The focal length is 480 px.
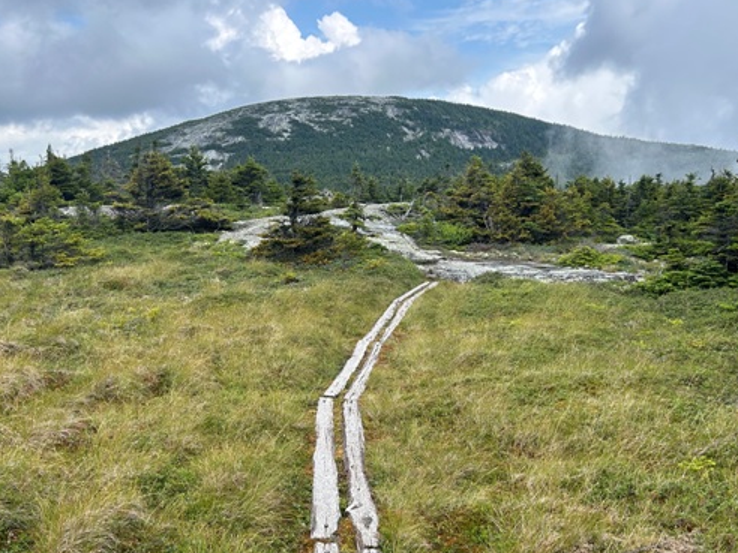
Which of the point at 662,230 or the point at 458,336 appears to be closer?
the point at 458,336

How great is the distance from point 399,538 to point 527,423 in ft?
11.8

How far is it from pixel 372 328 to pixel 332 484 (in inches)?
371

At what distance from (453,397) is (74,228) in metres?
33.8

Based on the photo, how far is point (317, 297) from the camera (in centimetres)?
1786

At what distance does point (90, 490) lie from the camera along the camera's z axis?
16.8ft

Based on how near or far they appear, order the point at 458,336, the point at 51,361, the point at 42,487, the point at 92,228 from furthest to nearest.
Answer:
the point at 92,228, the point at 458,336, the point at 51,361, the point at 42,487

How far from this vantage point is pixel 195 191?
50.3 meters

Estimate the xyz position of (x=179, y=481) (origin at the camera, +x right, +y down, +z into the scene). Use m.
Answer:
(-2.36, 2.56, 5.80)

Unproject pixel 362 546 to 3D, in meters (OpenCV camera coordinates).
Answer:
(-0.08, 2.96, 5.15)

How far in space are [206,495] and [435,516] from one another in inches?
109

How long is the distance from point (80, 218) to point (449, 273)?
2699cm

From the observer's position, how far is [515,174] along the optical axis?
4206cm

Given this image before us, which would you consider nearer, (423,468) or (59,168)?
(423,468)

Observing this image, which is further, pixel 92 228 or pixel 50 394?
pixel 92 228

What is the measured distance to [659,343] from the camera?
40.9 feet

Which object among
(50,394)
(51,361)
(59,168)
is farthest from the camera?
(59,168)

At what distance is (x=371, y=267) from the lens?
87.0 feet

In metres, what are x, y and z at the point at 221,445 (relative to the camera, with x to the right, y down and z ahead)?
(-2.21, 2.54, 7.03)

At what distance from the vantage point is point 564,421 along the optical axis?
8.04m

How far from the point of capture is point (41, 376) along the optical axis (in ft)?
27.9

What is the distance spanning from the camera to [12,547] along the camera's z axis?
427 centimetres

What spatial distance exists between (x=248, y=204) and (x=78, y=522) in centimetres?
4966
